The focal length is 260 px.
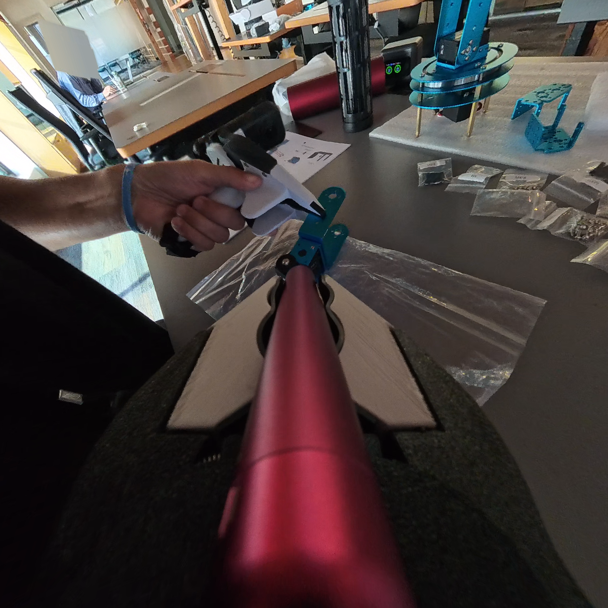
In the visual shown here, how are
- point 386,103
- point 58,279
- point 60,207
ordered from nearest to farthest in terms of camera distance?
point 58,279 < point 60,207 < point 386,103

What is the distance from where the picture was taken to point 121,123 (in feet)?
3.81

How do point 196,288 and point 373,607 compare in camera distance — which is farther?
point 196,288

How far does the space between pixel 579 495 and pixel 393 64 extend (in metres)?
0.72

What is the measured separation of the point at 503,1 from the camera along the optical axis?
287.5 cm

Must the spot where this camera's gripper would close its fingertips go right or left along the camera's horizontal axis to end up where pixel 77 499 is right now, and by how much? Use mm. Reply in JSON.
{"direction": "left", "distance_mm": 44}

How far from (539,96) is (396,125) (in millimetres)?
183

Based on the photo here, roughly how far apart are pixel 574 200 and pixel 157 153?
1329 millimetres

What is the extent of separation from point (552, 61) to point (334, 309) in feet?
2.13

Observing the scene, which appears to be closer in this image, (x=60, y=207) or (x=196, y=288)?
(x=60, y=207)

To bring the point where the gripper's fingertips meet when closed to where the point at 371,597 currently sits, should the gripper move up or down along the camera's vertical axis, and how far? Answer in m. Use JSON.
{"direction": "down", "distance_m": 0.058}

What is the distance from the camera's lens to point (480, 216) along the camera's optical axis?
27.1cm

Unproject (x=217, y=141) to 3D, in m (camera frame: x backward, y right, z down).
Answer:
(-0.270, -0.091, -0.172)

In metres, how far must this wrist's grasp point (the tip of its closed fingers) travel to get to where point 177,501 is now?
0.12

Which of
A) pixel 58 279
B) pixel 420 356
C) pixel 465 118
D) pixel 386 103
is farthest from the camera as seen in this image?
pixel 386 103

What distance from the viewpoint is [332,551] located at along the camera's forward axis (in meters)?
0.04

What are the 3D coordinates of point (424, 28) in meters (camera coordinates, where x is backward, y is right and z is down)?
(-1.349, 0.639, -1.460)

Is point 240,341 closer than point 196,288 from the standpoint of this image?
Yes

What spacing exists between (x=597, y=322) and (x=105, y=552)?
0.28 m

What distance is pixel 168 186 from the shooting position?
244 millimetres

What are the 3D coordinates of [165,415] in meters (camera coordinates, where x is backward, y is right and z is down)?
(-0.065, -0.035, 0.029)

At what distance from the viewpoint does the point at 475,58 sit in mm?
315

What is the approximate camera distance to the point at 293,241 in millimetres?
330

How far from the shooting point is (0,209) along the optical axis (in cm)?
24.0

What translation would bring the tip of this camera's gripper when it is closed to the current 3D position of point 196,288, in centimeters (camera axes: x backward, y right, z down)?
(-17.7, -13.8, -0.5)

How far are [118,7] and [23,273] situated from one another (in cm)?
750.3

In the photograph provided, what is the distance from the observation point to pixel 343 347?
0.09 m
